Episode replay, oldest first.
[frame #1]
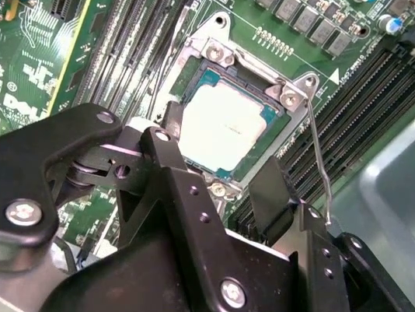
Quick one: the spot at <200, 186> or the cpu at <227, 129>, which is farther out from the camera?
The cpu at <227, 129>
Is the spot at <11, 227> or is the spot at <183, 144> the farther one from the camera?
The spot at <183, 144>
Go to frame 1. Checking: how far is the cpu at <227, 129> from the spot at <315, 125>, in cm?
Approx. 5.0cm
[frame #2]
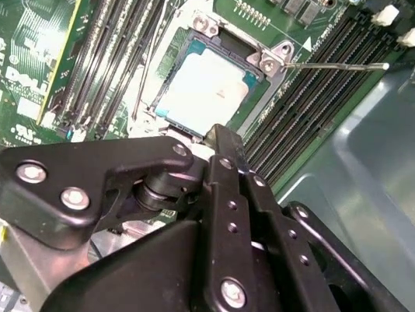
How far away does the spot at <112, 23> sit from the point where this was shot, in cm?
Approx. 17.2cm
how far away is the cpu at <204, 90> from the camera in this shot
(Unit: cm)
Approx. 18.8cm
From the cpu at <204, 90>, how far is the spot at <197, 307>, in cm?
Approx. 14.6cm
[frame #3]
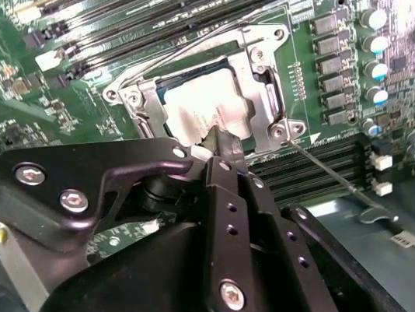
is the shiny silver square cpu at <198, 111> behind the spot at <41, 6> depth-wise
Yes
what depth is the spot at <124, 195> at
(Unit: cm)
Approx. 9.8cm
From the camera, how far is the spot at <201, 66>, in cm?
Approx. 15.4cm
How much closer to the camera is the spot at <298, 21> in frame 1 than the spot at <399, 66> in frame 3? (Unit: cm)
2.4cm
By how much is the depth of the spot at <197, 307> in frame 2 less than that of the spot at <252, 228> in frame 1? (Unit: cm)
15.1cm
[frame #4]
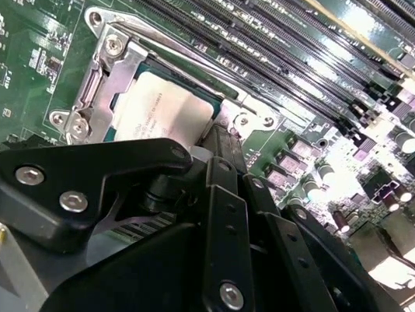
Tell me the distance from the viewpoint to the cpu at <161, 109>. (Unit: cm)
Approx. 14.8cm
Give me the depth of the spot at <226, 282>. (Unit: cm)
Approx. 6.5cm
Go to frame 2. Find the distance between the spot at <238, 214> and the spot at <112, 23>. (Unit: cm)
Approx. 13.8cm
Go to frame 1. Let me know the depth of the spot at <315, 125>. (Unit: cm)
Approx. 17.5cm
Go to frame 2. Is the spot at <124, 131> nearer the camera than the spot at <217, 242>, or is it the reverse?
The spot at <217, 242>
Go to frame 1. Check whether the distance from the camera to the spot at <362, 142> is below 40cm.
Yes
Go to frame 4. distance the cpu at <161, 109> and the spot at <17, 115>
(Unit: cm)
Approx. 8.0cm
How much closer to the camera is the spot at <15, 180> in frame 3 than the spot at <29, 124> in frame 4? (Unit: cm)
9.6cm
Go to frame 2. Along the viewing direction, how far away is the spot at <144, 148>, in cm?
Approx. 10.4cm
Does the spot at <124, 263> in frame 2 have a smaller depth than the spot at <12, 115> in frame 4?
Yes
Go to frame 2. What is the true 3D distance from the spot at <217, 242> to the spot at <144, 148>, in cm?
Approx. 4.5cm
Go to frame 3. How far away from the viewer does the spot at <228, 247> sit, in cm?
Approx. 7.4cm
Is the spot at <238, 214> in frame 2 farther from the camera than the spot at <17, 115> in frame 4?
No
